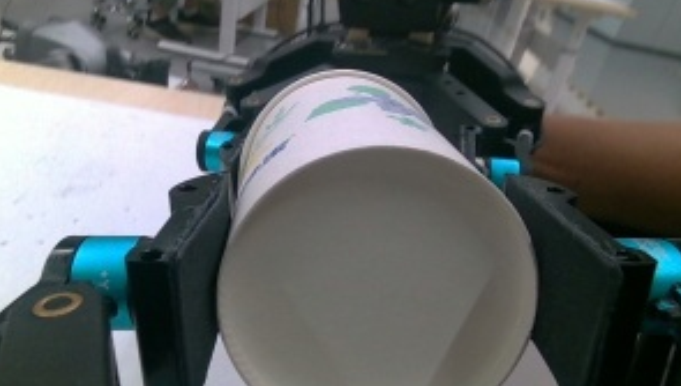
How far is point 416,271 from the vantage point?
82 mm

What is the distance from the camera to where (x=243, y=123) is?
7.63 inches

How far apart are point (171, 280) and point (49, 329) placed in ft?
0.06

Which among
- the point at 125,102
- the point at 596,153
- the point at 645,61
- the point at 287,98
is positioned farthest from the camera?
the point at 645,61

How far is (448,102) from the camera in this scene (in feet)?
0.64

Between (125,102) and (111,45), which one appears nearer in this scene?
(125,102)

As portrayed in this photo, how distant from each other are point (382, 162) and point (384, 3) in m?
0.15

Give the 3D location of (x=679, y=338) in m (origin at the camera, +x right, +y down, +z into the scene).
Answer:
(0.045, 0.020, 0.068)

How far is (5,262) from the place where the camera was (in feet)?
0.89

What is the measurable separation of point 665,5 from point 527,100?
17.258 ft

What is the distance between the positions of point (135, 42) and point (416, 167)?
9.556 ft

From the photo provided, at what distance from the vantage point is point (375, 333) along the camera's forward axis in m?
0.09

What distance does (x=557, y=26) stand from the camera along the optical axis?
3.29 metres

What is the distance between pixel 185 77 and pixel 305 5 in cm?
80.9

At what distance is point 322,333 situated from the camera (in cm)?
8.4

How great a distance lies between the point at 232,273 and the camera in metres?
0.08

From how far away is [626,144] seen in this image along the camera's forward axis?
315 millimetres

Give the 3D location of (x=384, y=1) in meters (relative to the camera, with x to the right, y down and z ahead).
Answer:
(0.017, -0.077, 0.204)

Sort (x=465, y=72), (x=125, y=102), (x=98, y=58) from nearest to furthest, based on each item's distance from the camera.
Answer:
(x=465, y=72) < (x=125, y=102) < (x=98, y=58)

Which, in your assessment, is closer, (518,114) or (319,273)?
(319,273)

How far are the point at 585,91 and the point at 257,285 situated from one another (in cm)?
365.1

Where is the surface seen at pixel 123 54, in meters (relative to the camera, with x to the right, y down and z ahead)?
(-0.852, -0.543, 1.940)

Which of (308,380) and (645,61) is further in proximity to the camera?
(645,61)
